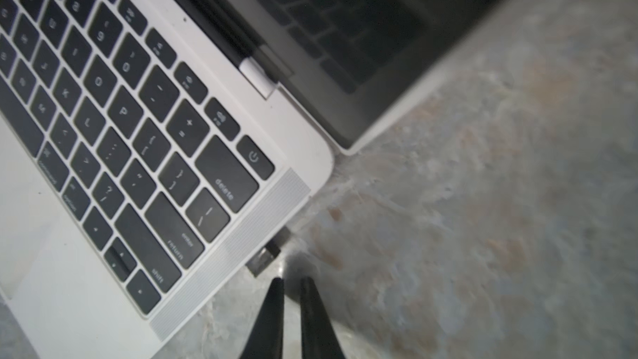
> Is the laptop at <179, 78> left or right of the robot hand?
left
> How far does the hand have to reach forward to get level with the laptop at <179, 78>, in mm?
~33 millimetres
